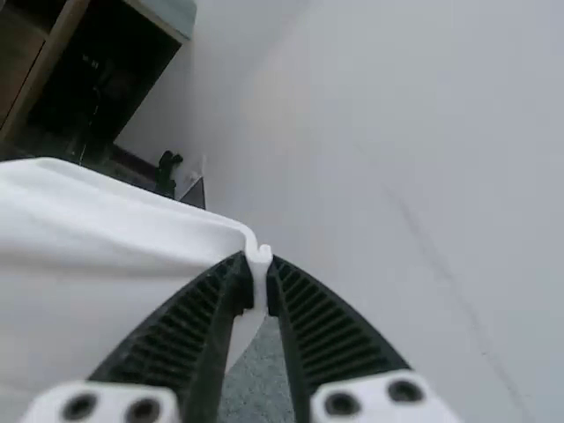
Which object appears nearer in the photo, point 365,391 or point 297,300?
point 365,391

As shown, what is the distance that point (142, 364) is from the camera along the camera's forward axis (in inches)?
3.26

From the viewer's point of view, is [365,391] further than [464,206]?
No

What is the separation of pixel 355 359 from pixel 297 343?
0.013 m

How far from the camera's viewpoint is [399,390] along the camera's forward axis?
0.251ft

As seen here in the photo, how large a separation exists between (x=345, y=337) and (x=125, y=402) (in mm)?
47

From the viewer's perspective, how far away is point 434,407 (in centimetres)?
7.1

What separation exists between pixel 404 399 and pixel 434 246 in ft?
0.839

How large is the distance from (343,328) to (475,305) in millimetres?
225

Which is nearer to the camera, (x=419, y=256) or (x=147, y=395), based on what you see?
(x=147, y=395)

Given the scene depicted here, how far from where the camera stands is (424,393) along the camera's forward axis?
0.074 meters

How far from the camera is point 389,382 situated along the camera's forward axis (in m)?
0.076

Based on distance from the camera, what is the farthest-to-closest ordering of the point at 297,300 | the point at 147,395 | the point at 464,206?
the point at 464,206, the point at 297,300, the point at 147,395

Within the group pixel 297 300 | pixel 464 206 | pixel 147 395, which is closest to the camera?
pixel 147 395

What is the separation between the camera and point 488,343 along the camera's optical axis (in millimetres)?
267

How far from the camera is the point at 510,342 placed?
256 mm

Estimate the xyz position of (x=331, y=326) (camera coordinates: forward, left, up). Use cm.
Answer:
(9.4, -1.3, -2.8)

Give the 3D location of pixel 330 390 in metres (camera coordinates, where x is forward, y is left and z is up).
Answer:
(0.074, -0.010, -0.034)

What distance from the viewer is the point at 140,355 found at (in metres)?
0.085

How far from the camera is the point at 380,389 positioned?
0.074 meters

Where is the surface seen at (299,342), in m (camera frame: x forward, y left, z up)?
(0.091, -0.005, -0.031)

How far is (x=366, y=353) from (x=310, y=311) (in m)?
0.017
